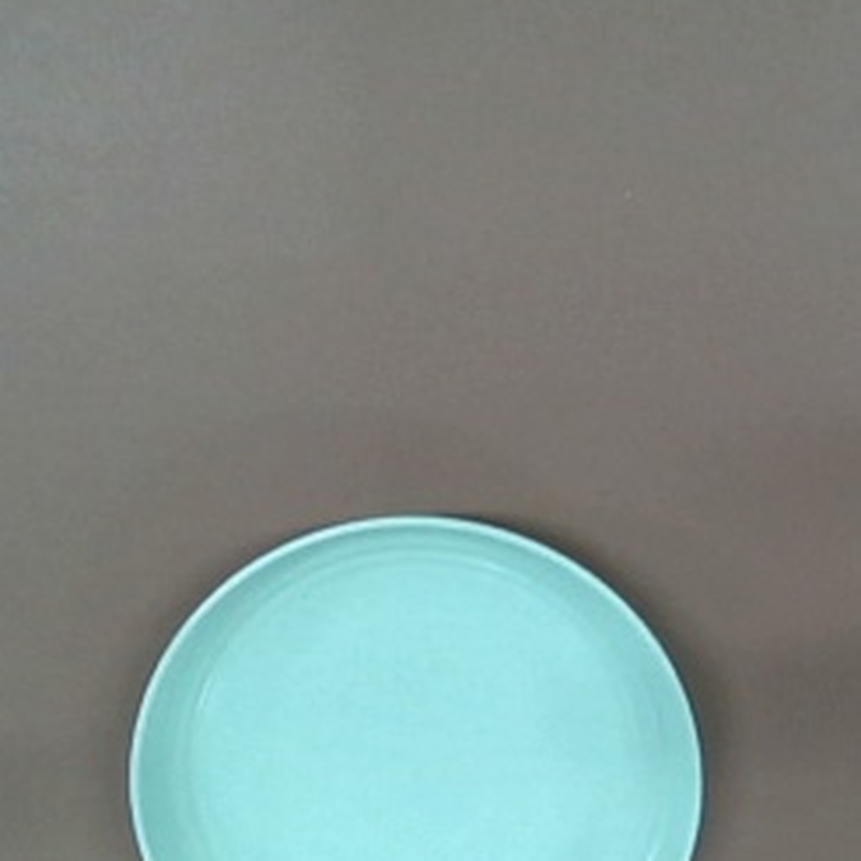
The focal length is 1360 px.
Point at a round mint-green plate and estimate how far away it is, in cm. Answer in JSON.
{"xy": [414, 750], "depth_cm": 49.0}
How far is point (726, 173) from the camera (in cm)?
44.7
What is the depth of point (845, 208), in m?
0.450
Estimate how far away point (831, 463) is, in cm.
47.0
